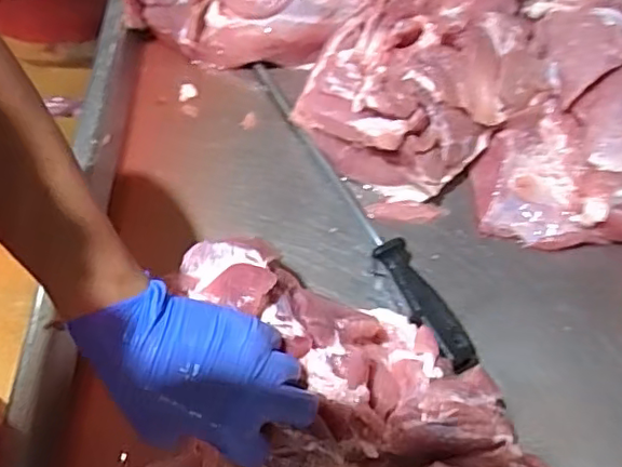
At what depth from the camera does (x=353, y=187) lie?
62.4cm

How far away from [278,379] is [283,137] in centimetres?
31.6

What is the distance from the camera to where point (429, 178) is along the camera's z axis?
1.930 ft

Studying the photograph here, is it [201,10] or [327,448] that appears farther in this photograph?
[201,10]

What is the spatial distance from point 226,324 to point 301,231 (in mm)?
218

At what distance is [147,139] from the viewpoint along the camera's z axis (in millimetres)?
641

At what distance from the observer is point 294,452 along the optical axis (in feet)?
1.35

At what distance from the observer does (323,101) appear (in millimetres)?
602

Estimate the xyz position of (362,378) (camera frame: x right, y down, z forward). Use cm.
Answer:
(3.5, 9.9, 43.3)

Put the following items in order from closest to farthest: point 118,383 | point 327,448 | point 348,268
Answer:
point 118,383
point 327,448
point 348,268

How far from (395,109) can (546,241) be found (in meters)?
0.18

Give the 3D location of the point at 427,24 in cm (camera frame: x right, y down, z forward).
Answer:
(11.4, -20.7, 62.4)

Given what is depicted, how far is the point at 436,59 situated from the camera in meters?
0.59

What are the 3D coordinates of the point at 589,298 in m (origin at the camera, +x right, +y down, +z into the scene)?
(0.246, 0.058, 0.568)

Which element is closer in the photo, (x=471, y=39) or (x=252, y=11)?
(x=471, y=39)

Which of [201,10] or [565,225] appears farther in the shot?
[201,10]

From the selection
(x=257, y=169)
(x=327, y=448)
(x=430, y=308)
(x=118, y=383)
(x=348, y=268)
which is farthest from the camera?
(x=257, y=169)

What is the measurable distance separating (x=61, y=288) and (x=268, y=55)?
1.347ft

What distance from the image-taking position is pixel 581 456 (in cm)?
49.2

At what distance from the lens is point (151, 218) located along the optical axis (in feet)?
2.02

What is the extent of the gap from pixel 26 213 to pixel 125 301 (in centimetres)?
7.5

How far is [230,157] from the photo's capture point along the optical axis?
637 millimetres

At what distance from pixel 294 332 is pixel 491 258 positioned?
0.24 m
